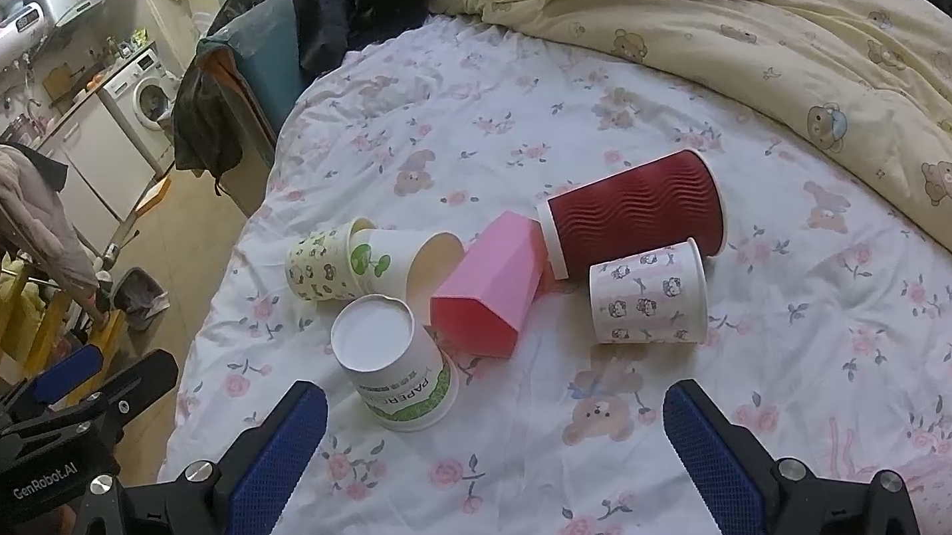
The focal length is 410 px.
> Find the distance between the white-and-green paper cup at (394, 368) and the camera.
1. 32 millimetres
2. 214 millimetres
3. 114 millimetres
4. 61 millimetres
2
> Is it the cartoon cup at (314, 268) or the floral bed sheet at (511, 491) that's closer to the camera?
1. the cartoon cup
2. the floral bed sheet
2
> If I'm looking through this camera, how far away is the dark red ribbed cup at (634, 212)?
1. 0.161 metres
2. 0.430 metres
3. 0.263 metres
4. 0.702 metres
3
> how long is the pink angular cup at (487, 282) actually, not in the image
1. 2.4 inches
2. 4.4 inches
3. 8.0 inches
2
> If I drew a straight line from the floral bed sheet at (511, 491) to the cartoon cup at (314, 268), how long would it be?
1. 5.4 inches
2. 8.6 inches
2
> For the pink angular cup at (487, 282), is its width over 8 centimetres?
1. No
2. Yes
1
